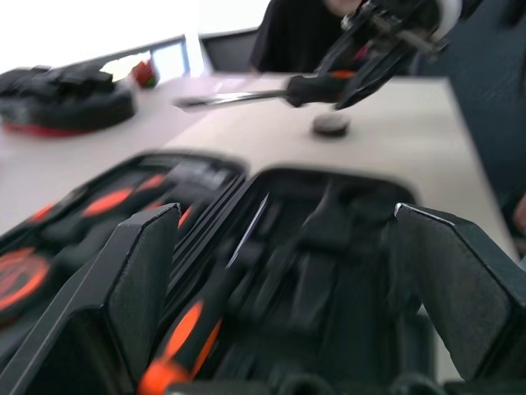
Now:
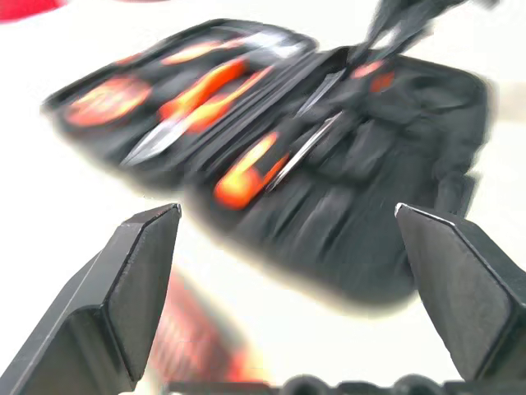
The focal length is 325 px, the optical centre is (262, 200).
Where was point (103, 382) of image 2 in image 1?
on the gripper
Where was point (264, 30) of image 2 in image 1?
[186, 160]
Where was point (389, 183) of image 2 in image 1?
[343, 330]
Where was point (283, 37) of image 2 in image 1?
[206, 166]
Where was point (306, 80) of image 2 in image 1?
[234, 214]
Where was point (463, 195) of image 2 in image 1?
[427, 341]
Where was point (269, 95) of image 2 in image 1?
[194, 241]
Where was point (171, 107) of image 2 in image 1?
hidden
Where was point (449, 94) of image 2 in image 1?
[379, 203]
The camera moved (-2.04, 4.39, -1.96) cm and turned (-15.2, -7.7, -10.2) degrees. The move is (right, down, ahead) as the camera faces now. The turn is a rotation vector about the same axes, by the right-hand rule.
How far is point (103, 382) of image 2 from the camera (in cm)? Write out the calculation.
In image 1: it moves with the camera, so can't triangulate
Depth ~ 6.3 cm
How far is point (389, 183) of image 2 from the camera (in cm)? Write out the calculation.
In image 1: (343, 330)
Lens distortion: small
With the camera's turn undone = (343, 330) rotated by (15.2, 7.7, 10.2) degrees = (367, 256)
Disparity in y = 256 - 183 = 73 px
Pixels from centre = 256 - 200 = 56 px
Depth = (focal length * move down - pixels from centre * move ahead) / disparity = (325 * 4.39 - 56 * (-1.96)) / 73 = (1426.75 - (-109.76)) / 73 = 1536.51 / 73 = 21.0 cm
